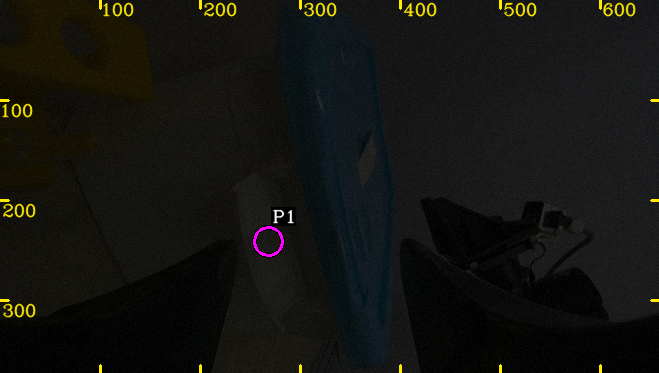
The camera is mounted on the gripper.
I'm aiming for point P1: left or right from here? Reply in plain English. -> I'd say left.
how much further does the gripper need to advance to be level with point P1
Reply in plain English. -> Close to 0.7in.
